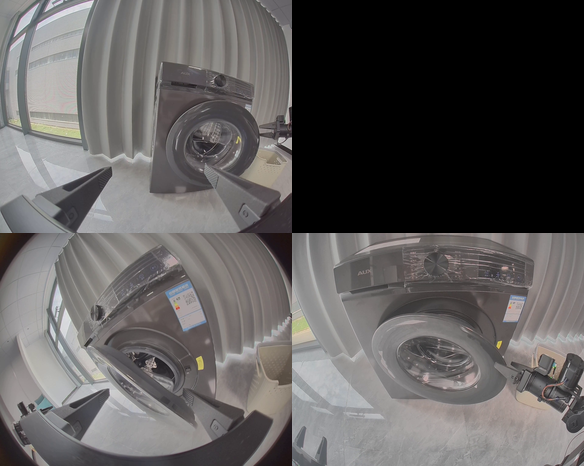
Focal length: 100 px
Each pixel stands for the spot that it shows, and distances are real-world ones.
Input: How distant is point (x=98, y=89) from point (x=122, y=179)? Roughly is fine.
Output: Going straight from point (x=122, y=179) to point (x=98, y=89) covers 0.79 metres.
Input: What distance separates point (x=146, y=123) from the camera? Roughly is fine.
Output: From the viewpoint of this photo, point (x=146, y=123) is 0.90 metres away.
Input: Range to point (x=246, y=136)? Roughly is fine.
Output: Point (x=246, y=136) is at a depth of 0.38 metres.
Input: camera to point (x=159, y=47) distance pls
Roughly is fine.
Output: The camera depth at point (x=159, y=47) is 0.71 metres.
